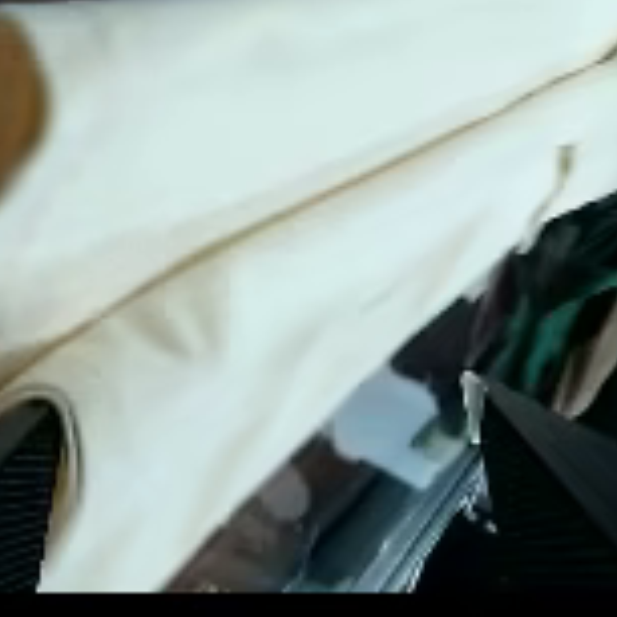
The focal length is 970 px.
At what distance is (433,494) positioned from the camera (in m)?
0.922

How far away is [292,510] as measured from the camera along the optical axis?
1.898ft

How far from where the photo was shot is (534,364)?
3.311 ft

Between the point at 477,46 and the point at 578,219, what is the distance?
634 millimetres

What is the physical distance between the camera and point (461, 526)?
36.89 inches

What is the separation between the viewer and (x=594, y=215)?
3.100 feet

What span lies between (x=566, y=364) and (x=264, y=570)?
22.45 inches

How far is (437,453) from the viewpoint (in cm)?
86.9

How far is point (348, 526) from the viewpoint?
0.696m

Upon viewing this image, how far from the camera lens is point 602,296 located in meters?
1.003

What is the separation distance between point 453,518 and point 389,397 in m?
0.308

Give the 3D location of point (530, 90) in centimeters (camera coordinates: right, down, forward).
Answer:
(9.2, -9.1, 40.4)

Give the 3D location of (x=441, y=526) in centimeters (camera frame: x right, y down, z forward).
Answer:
(12.4, 20.3, 91.9)

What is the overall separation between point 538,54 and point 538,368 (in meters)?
0.674

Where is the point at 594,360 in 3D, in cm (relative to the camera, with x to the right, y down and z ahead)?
(30.6, 5.6, 105.5)

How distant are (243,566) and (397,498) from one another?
25.2cm

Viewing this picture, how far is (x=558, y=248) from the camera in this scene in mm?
915
